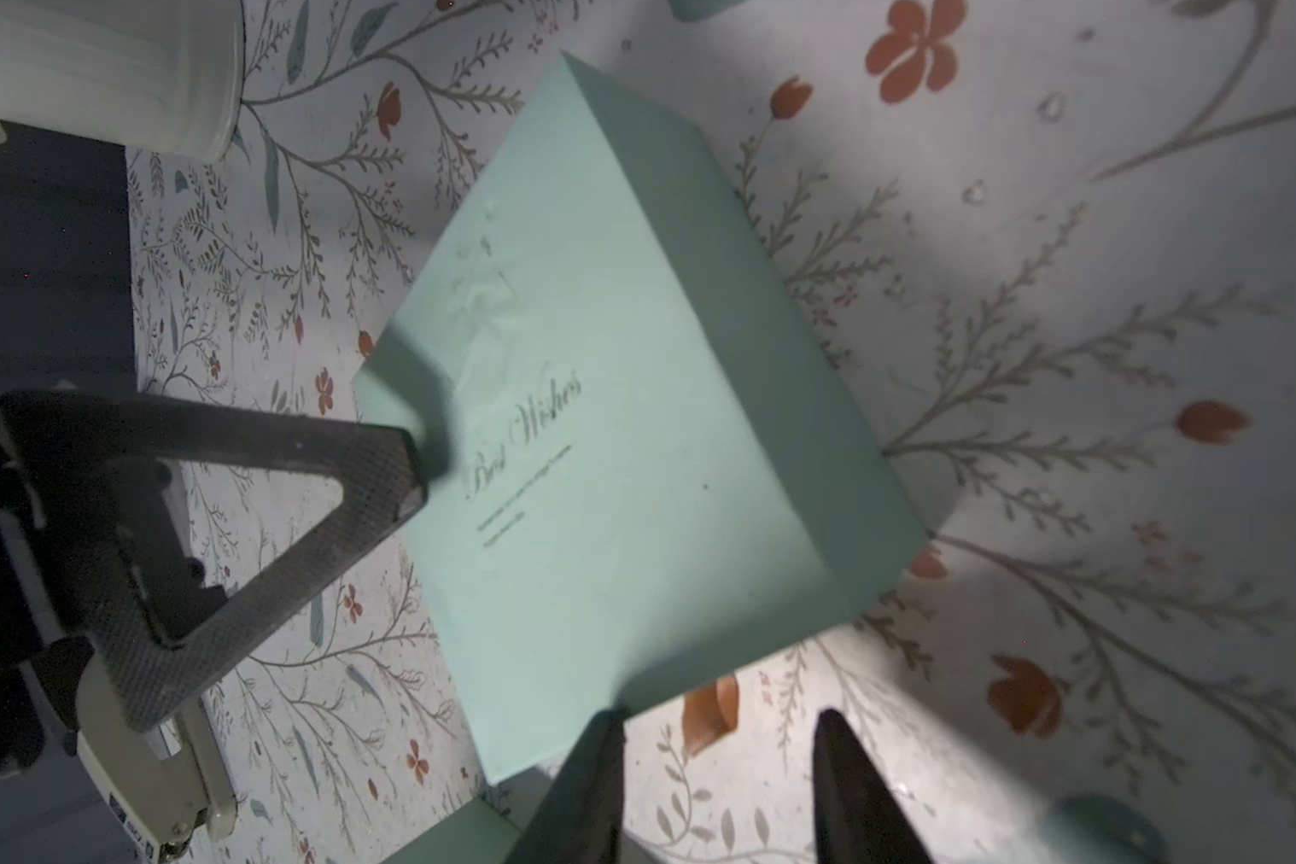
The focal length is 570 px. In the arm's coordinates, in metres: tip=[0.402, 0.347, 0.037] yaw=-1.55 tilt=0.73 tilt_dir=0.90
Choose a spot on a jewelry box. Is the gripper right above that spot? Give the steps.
Jewelry box: at (637, 444)
Going straight down, the gripper lands at: (795, 683)
Error right in the picture ≈ -0.005 m
Error up in the picture ≈ 0.047 m
Picture right, in the arm's axes = (cos(yaw), sin(yaw)) = (cos(-1.55), sin(-1.55)) = (0.021, -1.000)
Picture up, in the arm's axes = (-sin(yaw), cos(yaw)) = (1.000, 0.021)
Move = error right * picture right + error up * picture up = -0.005 * (0.021, -1.000) + 0.047 * (1.000, 0.021) = (0.047, 0.006) m
New position = tip + move = (0.402, 0.347) + (0.047, 0.006) = (0.449, 0.353) m
Length of the move = sqrt(0.047^2 + 0.006^2) = 0.047 m
Lined up (within 0.02 m)? 0.047 >= 0.02, so no
